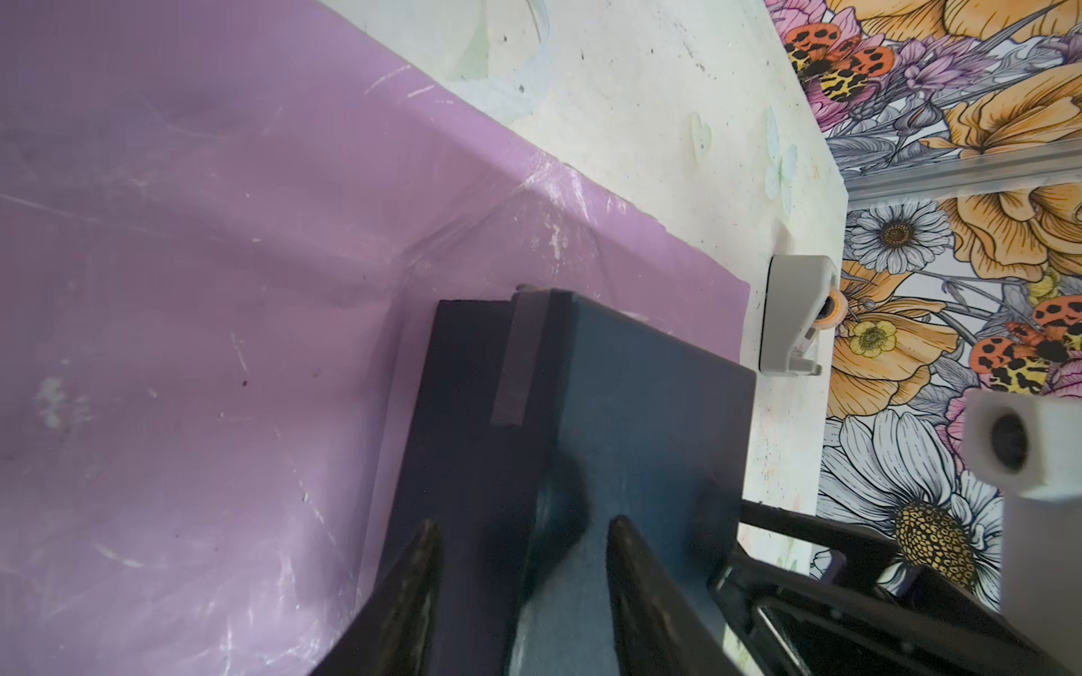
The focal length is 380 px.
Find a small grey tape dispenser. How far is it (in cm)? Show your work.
Location: (796, 316)
Endpoints: (798, 376), (810, 255)
Span in the image = √((810 − 798)² + (376 − 255)²) = 122 px
Actual span ≈ 11.4 cm
Distance from the camera = focal length × actual span / span in the image = 380 × 11.4 / 122 = 35.5 cm
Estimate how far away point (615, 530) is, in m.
0.09
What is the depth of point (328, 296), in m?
0.13
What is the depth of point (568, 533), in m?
0.09
